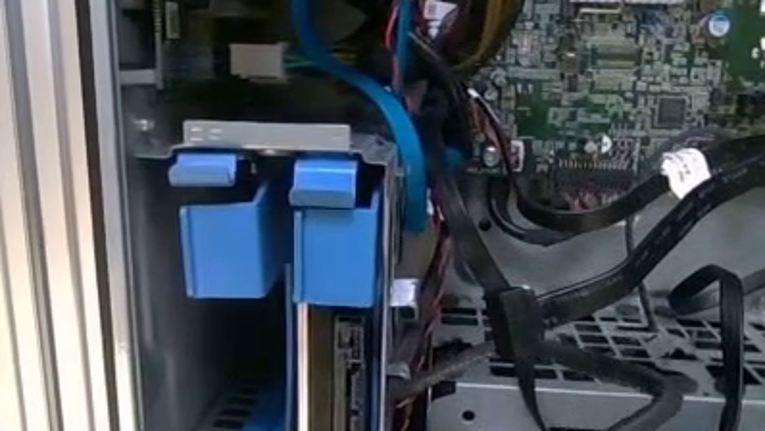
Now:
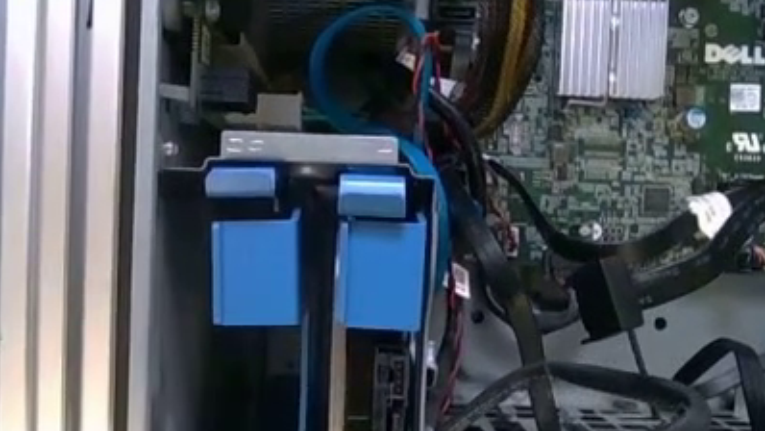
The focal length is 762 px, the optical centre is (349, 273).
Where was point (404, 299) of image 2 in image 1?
[357, 279]
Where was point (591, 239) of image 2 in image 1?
[595, 157]
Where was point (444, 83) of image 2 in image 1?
[438, 8]
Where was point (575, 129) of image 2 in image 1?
[588, 38]
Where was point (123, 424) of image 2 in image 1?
[114, 385]
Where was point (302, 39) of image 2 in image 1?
out of view
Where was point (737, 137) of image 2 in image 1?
out of view
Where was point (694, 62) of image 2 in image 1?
out of view
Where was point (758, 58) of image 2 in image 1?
out of view
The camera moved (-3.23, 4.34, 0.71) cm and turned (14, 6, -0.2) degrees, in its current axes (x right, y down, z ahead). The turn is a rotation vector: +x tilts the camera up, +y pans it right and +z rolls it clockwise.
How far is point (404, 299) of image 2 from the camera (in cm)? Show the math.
Match in image 1: (357, 279)
Lens distortion: small
With the camera's turn undone = (357, 279) rotated by (-14, -6, 0.2) degrees = (275, 470)
Parallax in y = 470 - 299 = 171 px
Pixels from centre = 470 - 273 = 197 px
Depth = (focal length × move down - pixels from centre × move ahead) / parallax = (762 × 4.34 - 197 × 0.71) / 171 = (3307.08 - 139.87) / 171 = 3167.21 / 171 = 18.5 cm
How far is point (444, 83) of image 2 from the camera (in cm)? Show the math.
Match in image 1: (438, 8)
Lens distortion: small
With the camera's turn undone = (438, 8) rotated by (-14, -6, 0.2) degrees = (355, 205)
Parallax in y = 205 - 83 = 122 px
Pixels from centre = 205 - 273 = -68 px
Depth = (focal length × move down - pixels from centre × move ahead) / parallax = (762 × 4.34 - (-68) × 0.71) / 122 = (3307.08 - (-48.28)) / 122 = 3355.36 / 122 = 27.5 cm
